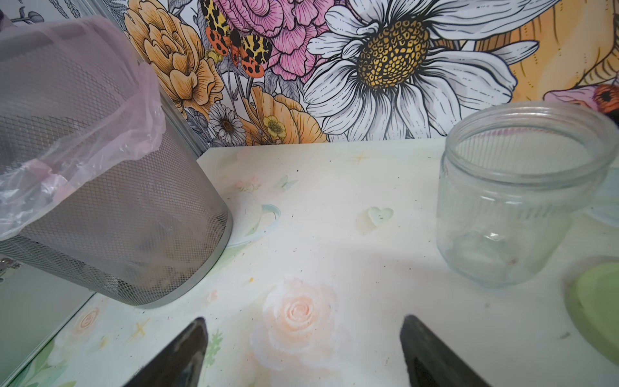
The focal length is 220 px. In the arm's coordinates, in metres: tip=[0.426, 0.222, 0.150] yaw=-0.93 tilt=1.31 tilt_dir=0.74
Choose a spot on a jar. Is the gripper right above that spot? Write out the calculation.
Jar: pixel (549, 149)
Spot straight below the gripper: below the picture
Offset right in the picture ≈ 0.160 m
Offset up in the picture ≈ 0.092 m
Picture right, in the arm's axes = (cos(yaw), sin(yaw)) = (cos(-0.93), sin(-0.93)) = (0.598, -0.802)
Picture up, in the arm's axes = (-sin(yaw), cos(yaw)) = (0.802, 0.598)
Move = offset right × picture right + offset up × picture up = 0.160 × (0.598, -0.802) + 0.092 × (0.802, 0.598) = (0.169, -0.073) m
Goal = tip + move = (0.426, 0.222) + (0.169, -0.073) = (0.595, 0.149) m
Distance to move = √(0.169² + (-0.073)²) = 0.184 m
Lined up (within 0.02 m)? 0.184 ≥ 0.02, so no
